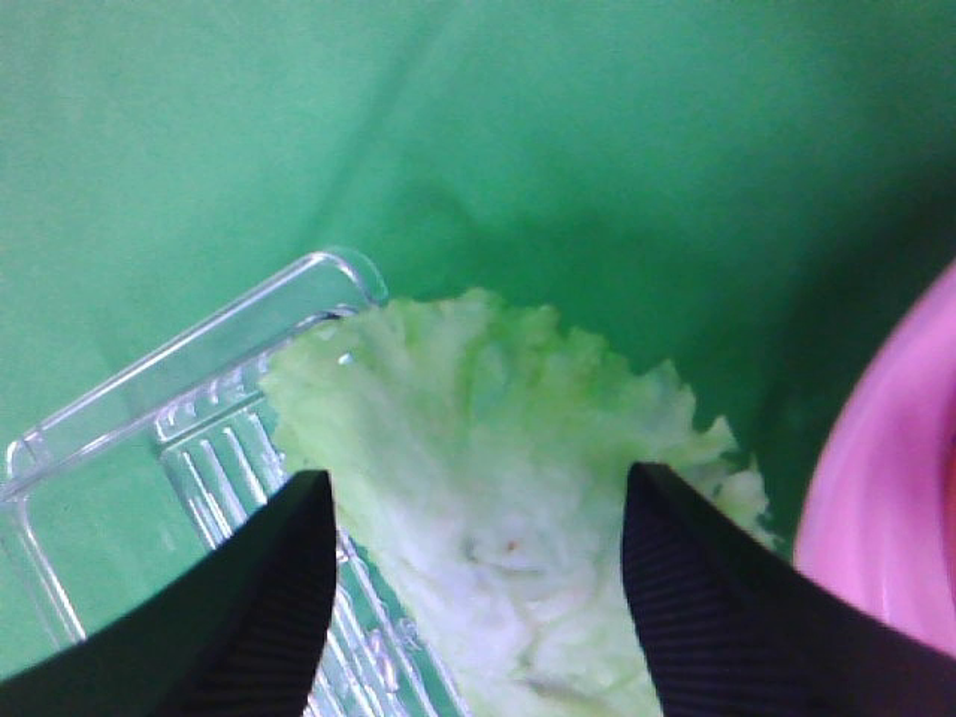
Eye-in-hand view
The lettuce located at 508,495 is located 1.0 centimetres from the end effector's fingertips.
